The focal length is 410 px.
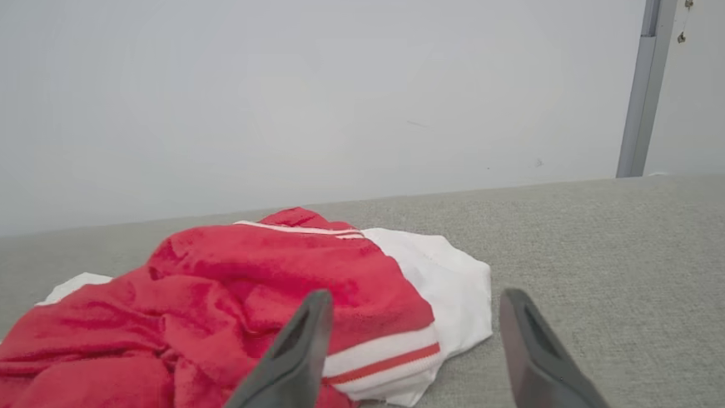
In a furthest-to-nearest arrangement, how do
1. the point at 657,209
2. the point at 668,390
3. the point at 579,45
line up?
the point at 579,45 → the point at 657,209 → the point at 668,390

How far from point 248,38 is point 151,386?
14.95 inches

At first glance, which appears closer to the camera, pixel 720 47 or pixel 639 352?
pixel 639 352

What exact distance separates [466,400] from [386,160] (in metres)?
0.354

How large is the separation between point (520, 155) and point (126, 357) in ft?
1.436

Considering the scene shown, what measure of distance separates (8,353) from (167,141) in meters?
0.366

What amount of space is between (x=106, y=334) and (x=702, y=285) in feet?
0.964

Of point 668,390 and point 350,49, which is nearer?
point 668,390

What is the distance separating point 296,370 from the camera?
0.276ft

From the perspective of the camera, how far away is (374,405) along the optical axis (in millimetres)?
172

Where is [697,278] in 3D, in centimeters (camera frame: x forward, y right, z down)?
(20.8, 18.8, 4.1)

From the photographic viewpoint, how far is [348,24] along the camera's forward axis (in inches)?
17.18

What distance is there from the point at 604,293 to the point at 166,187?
1.613 feet

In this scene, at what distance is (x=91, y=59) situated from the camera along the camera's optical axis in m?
0.468

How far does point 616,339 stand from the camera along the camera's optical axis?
7.08 inches

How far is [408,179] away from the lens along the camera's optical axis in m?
0.501

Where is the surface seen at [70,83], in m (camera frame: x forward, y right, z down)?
(0.481, -0.317, -0.131)

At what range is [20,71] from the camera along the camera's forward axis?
0.479 metres

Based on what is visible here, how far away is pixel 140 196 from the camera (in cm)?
53.4

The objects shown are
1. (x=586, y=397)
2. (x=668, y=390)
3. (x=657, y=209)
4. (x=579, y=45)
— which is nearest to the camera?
(x=586, y=397)

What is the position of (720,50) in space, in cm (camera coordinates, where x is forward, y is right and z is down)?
(45.6, 43.3, -18.9)

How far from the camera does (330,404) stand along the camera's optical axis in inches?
6.20

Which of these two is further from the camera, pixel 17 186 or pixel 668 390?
pixel 17 186
